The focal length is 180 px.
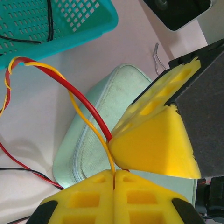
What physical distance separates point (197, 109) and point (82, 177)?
18.4 centimetres

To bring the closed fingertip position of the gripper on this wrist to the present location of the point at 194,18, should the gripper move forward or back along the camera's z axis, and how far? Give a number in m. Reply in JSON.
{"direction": "forward", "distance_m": 0.019}

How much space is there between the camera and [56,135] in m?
0.310

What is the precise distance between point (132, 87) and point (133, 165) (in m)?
0.241

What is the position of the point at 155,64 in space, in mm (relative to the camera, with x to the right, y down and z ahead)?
(125, -138, 530)

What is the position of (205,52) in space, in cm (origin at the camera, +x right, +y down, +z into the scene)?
(4.9, -3.1, 9.5)

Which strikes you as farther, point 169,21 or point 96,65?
point 96,65

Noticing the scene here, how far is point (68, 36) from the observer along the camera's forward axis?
245 mm

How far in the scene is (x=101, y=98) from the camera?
0.904ft

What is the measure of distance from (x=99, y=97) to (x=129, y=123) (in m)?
0.184

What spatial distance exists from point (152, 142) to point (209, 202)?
0.379 m

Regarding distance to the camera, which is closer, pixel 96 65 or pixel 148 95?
pixel 148 95

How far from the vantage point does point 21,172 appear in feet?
0.871

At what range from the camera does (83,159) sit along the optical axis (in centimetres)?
23.1

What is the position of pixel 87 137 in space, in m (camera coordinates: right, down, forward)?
(-0.033, 0.034, 0.243)

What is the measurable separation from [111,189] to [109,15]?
0.309 m

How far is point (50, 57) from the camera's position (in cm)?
33.8

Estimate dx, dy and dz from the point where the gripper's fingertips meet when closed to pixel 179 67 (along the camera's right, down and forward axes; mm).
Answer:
(40, -62, 19)

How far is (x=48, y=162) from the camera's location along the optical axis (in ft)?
0.957

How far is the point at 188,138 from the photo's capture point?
0.077 meters

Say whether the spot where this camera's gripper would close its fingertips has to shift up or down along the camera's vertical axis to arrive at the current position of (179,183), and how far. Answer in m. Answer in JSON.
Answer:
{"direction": "down", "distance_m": 0.095}

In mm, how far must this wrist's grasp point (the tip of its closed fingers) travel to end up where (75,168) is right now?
145

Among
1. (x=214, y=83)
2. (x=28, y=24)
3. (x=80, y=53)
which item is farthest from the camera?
(x=80, y=53)

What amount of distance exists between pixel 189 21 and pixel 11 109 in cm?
26.5

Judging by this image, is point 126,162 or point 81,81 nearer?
point 126,162

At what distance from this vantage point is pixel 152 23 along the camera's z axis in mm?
579

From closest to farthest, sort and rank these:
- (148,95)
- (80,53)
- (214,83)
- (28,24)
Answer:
(214,83)
(148,95)
(28,24)
(80,53)
